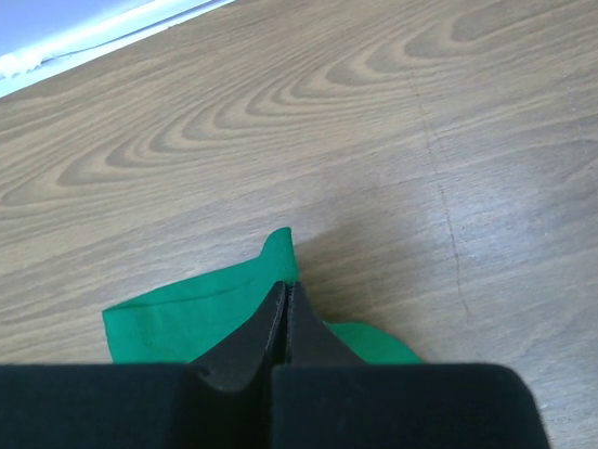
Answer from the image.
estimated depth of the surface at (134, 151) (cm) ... 25.1
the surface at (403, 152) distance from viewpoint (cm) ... 21.8
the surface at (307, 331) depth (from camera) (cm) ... 9.9
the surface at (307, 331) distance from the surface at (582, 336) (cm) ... 16.7
